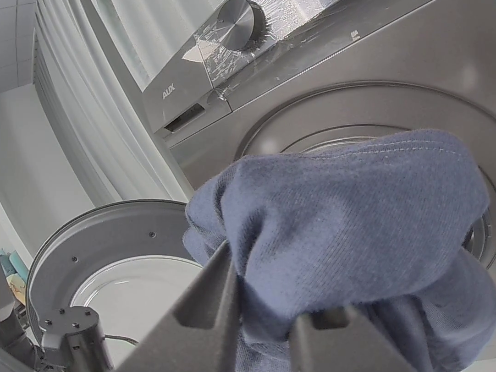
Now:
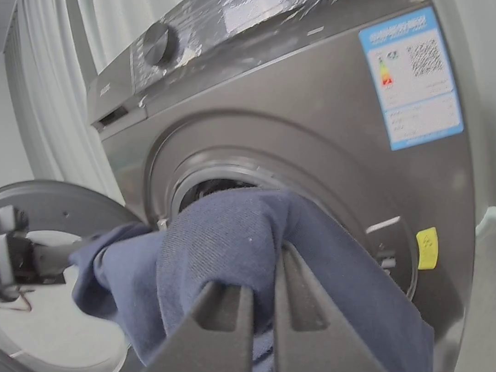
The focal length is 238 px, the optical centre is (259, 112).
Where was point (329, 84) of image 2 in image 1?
[463, 38]
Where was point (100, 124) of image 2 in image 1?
[166, 130]
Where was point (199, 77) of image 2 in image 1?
[297, 54]
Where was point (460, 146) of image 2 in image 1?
out of view
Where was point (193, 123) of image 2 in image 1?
[294, 107]
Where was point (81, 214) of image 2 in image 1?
[170, 231]
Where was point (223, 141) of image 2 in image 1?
[335, 122]
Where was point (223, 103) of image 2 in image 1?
[337, 78]
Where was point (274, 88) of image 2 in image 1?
[400, 50]
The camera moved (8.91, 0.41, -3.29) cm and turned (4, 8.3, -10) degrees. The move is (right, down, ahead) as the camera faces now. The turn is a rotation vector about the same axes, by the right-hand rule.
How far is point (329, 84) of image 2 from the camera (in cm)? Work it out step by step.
Match in image 1: (463, 38)
Lens distortion: too large to triangulate
Depth by eye ≈ 21.8 cm
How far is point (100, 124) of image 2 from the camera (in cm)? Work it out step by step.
Match in image 1: (166, 130)
Lens distortion: too large to triangulate
Depth by eye ≈ 42.9 cm
